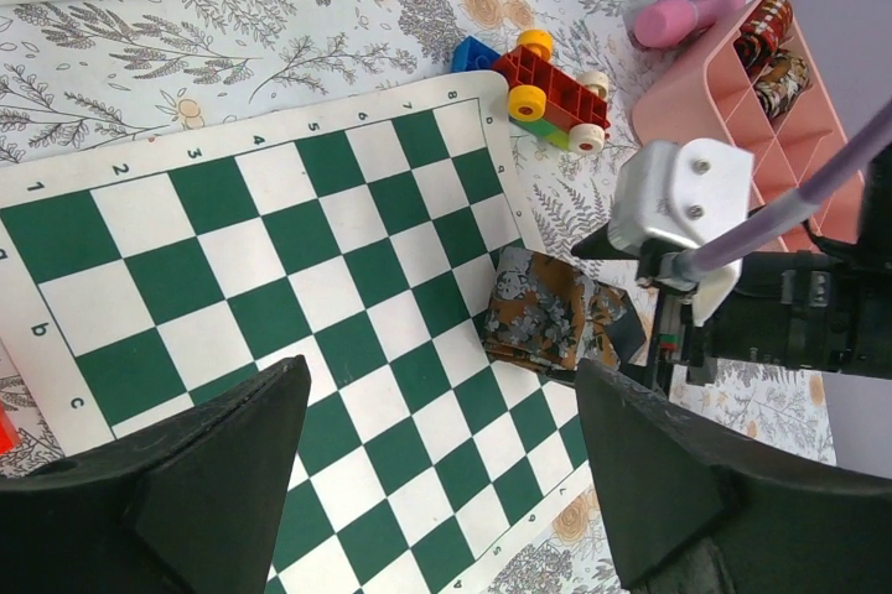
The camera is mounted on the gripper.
Input: The chessboard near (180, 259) closer than 4 inches to the fingertips? Return a boolean.
Output: false
Input: The pink tray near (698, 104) closer than 9.5 inches to the fingertips? Return a boolean.
Output: false
